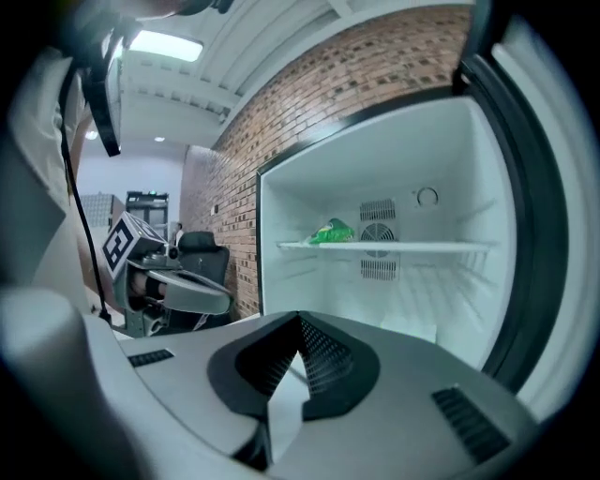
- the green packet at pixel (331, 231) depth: 256 millimetres
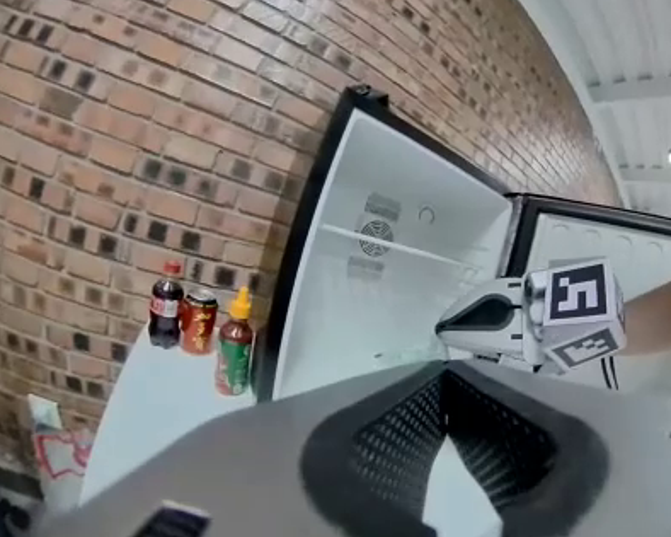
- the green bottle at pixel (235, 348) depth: 419 millimetres
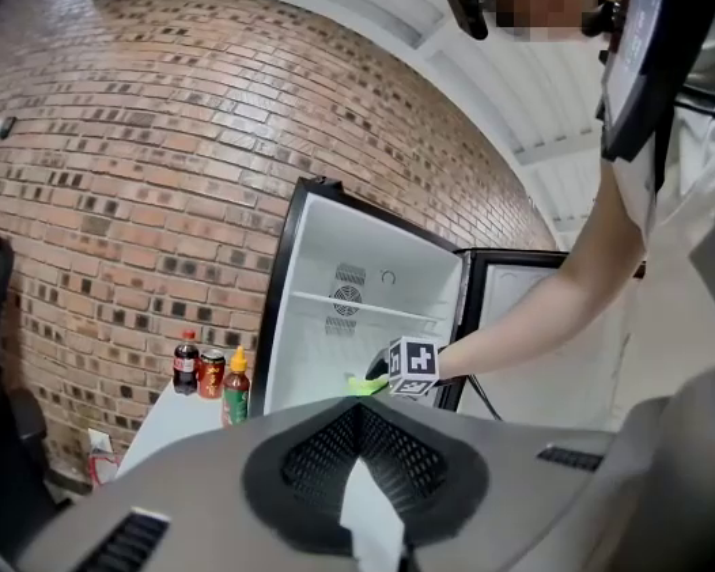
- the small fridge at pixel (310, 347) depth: 517 millimetres
